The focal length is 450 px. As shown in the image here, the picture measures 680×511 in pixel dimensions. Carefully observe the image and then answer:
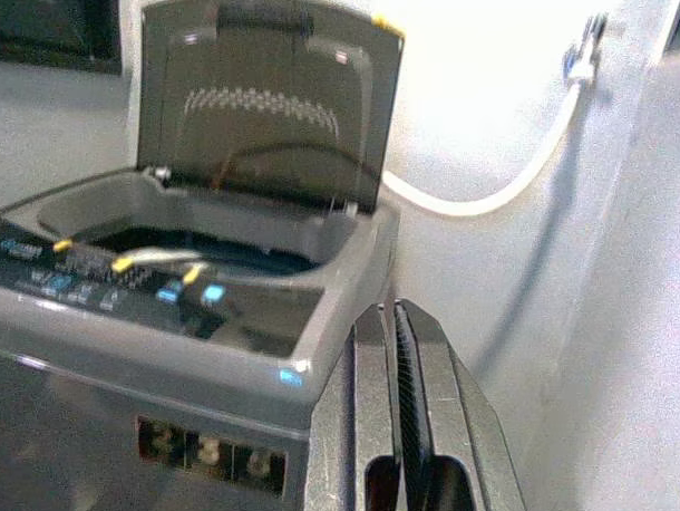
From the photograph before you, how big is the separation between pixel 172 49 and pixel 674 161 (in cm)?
73.0

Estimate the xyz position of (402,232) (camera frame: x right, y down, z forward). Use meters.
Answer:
(0.117, -0.043, 0.844)

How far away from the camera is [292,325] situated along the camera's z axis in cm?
39.3

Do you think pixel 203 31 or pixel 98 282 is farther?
pixel 203 31

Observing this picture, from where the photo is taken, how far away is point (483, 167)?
78.0 centimetres

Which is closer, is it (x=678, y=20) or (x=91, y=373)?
(x=91, y=373)

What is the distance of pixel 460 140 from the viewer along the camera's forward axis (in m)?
0.777

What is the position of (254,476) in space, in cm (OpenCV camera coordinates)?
(-7.1, 18.3, 37.0)

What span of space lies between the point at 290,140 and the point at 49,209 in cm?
35.2

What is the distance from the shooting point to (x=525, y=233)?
79.9 centimetres

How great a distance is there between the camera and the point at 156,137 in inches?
29.66

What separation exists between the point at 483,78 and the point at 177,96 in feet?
1.653

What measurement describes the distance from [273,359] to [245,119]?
473 mm

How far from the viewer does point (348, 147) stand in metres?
0.687

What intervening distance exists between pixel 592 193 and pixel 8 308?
81.5 centimetres

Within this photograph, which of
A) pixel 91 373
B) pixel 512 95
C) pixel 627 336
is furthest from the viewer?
pixel 512 95

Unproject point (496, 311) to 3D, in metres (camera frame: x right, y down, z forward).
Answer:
(0.296, 0.106, 0.852)

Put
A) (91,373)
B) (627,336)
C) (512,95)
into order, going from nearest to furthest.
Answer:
(91,373) → (627,336) → (512,95)

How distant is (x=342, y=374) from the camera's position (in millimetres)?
82

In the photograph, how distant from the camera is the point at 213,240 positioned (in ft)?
2.483

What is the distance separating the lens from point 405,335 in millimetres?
89

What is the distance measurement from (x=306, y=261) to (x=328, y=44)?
328mm

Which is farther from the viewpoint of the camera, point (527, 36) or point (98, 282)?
point (527, 36)
